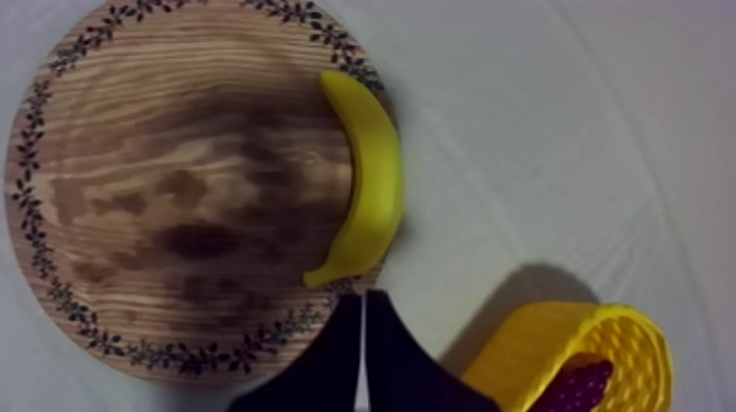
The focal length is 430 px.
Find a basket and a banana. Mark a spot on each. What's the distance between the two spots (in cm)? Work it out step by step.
Basket: at (527, 350), depth ≈ 26.2 cm
Banana: at (370, 181), depth ≈ 27.0 cm
Offset across the image ≈ 15.3 cm
Depth offset = 27.0 - 26.2 = 0.8 cm
Total distance = sqrt(offset across the image^2 + depth offset^2) = sqrt(15.3^2 + 0.8^2) = 15.3 cm
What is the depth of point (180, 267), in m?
0.270
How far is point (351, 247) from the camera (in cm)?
27.4
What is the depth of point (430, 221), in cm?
32.2
